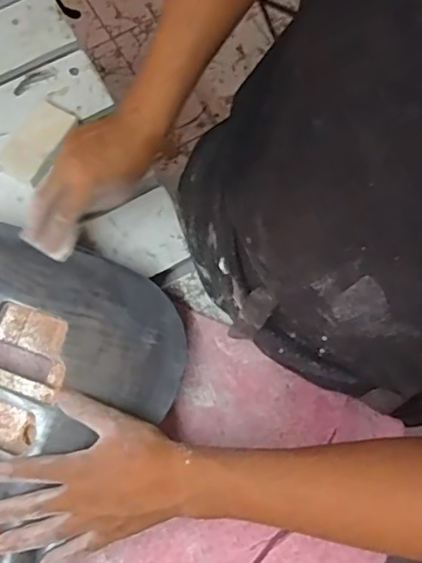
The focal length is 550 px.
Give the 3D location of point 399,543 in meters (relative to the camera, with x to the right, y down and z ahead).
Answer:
(0.114, 0.161, 0.372)

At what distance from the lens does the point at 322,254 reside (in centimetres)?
37.7

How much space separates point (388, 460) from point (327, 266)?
0.439 feet

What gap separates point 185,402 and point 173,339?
0.223 feet

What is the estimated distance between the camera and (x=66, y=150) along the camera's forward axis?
49.5 cm

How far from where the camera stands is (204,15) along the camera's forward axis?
46.2 centimetres

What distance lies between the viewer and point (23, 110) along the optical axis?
0.615 m

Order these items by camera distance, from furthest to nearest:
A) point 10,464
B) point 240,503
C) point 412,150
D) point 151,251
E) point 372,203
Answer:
point 151,251
point 10,464
point 240,503
point 372,203
point 412,150

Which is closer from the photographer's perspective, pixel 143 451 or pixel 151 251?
pixel 143 451

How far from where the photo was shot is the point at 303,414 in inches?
21.80

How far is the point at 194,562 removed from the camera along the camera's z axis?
1.707ft

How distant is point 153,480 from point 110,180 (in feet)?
0.869

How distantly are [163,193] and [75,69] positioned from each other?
19.2 centimetres

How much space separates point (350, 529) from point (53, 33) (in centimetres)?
61.3

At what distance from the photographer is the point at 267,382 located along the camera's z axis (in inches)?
22.02

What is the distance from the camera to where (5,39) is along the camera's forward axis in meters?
0.634

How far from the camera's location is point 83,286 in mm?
532

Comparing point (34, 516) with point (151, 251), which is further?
point (151, 251)

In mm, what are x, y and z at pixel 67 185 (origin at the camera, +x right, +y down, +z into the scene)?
(-136, -91, 498)

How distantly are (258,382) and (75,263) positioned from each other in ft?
0.710

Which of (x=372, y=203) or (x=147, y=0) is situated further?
(x=147, y=0)

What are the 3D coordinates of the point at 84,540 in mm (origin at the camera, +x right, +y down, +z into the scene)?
(-110, 218, 476)

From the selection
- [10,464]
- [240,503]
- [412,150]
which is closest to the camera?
[412,150]
